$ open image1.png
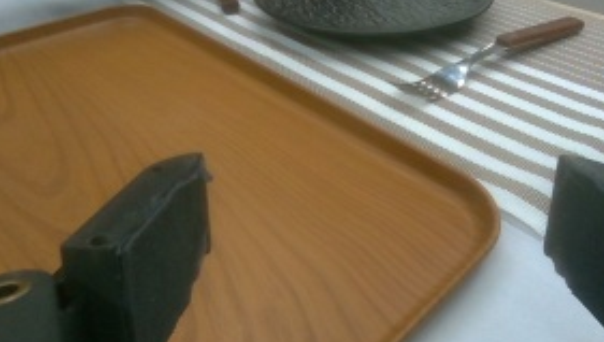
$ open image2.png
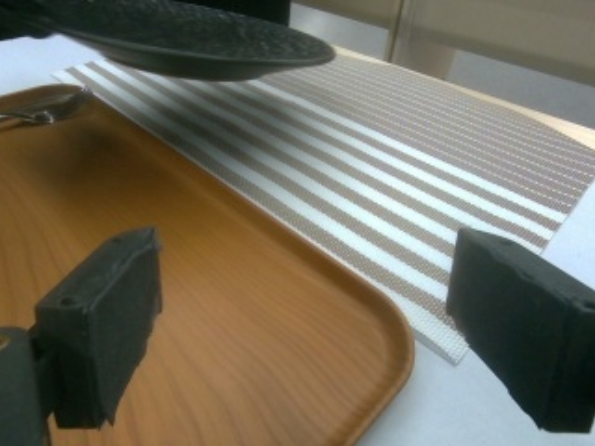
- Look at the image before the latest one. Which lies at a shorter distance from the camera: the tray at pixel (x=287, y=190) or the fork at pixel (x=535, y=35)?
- the tray
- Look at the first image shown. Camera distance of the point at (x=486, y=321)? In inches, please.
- 6.9 inches
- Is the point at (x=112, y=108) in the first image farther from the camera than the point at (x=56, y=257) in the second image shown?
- yes
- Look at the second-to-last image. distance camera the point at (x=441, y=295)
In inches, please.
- 6.6 inches
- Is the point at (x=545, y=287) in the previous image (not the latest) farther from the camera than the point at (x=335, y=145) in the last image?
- no
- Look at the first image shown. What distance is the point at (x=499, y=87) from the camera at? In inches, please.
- 12.0 inches
